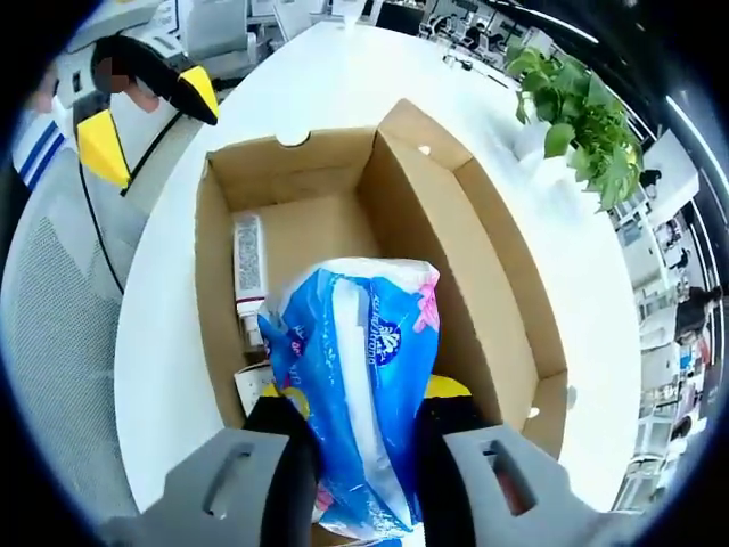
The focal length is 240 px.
<question>The soft pack near column 360, row 376 — depth, in m?</question>
<answer>0.070</answer>
<question>What is the range offset of the shoe box near column 502, row 261 behind the white tube near column 247, row 274, in m?</question>
<answer>0.074</answer>
<question>From this vantage point, how far off is pixel column 423, row 124, in m?</question>
<answer>0.205</answer>
<question>How far is pixel column 443, row 339 from where the picture was taken, in m?</question>
<answer>0.163</answer>
<question>Depth-wise, pixel column 273, row 347 or pixel column 533, row 235: which comes first?</question>
<answer>pixel column 273, row 347</answer>
<question>Which of pixel column 519, row 340 and pixel column 505, row 101 is at the front, depth-wise?</question>
<answer>pixel column 519, row 340</answer>
<question>How far off is pixel column 396, row 268 from whoever took this picture, in m?</question>
<answer>0.100</answer>
<question>Checking: how far is the soft pack near column 360, row 376 from the white tube near column 247, row 274, in m?</question>
<answer>0.146</answer>
